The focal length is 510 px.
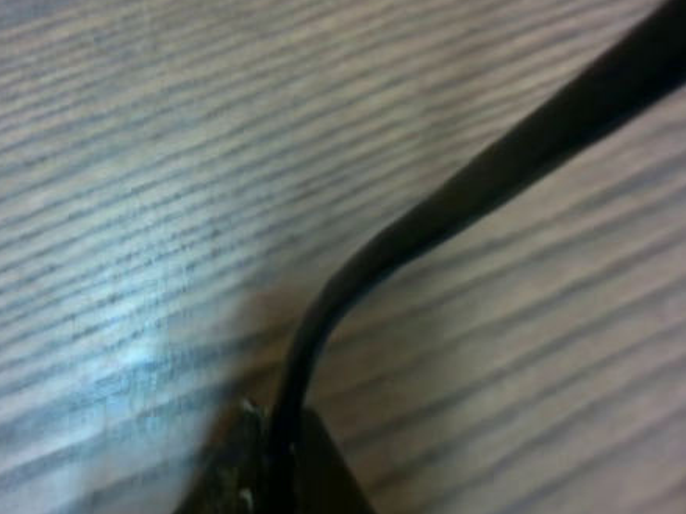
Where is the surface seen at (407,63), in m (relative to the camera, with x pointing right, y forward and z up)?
(0.014, 0.117, 0.044)

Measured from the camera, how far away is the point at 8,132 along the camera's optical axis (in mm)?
97

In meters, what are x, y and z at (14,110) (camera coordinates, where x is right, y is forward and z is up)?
(-0.068, 0.098, 0.031)

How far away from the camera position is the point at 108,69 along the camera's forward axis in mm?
103

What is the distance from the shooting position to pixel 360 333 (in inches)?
4.20

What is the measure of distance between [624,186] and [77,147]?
0.400 ft

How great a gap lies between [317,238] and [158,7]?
62 mm

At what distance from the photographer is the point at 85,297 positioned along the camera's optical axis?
0.096 meters

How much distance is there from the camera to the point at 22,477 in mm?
90

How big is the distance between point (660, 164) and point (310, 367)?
95 mm

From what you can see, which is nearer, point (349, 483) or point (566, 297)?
point (349, 483)

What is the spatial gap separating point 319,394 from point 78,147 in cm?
7.1

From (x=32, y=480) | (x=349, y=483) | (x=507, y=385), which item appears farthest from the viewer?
(x=507, y=385)

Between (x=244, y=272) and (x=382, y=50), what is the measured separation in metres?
0.060

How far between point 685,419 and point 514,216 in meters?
0.057

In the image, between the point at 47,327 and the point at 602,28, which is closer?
the point at 47,327

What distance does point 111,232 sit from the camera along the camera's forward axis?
3.89 inches

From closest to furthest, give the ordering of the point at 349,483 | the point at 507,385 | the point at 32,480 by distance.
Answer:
the point at 349,483 < the point at 32,480 < the point at 507,385

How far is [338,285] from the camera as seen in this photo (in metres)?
0.107

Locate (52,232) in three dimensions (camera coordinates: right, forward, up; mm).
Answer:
(-59, 96, 5)

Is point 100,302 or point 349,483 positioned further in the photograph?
point 100,302

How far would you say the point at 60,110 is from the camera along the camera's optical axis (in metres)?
0.100

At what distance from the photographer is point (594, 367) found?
0.116m
